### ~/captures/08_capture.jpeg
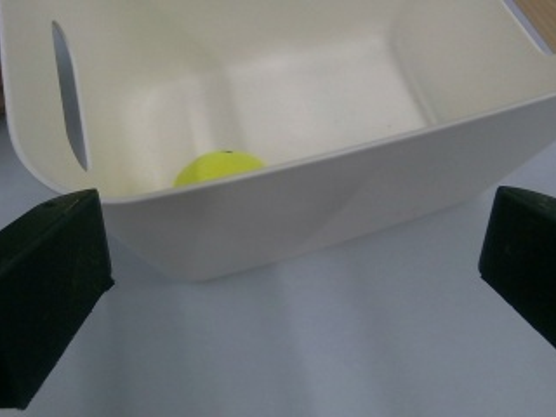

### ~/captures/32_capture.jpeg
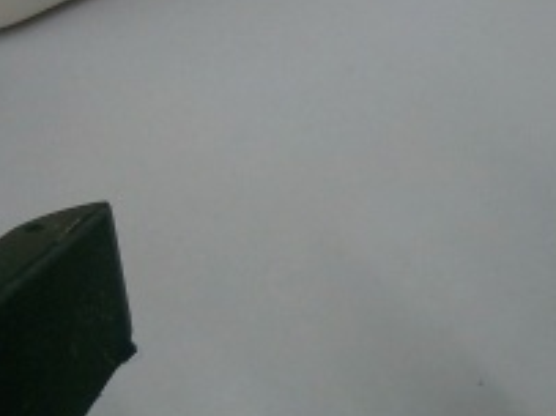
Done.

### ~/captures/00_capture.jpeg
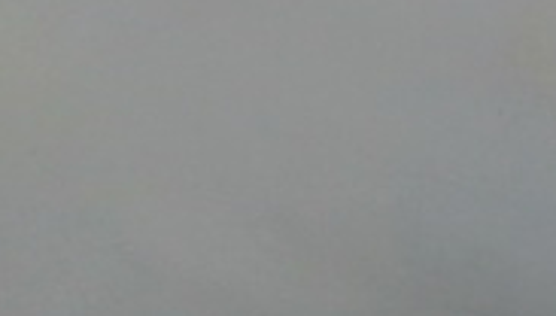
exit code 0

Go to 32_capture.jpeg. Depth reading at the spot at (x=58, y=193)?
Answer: 22.6 centimeters.
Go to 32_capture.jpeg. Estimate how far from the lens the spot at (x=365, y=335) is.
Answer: 16.3 centimeters.
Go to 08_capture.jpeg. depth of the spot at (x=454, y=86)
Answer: 27.5 centimeters.
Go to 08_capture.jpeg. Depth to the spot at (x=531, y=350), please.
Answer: 23.8 centimeters.
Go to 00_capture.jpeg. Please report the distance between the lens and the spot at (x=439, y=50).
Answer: 27.9 centimeters.
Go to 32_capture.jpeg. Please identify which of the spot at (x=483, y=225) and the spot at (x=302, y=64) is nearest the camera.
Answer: The spot at (x=483, y=225).
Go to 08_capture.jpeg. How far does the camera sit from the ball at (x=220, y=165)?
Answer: 21.1 centimeters.
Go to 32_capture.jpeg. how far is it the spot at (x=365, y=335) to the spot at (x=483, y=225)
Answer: 5.1 centimeters.
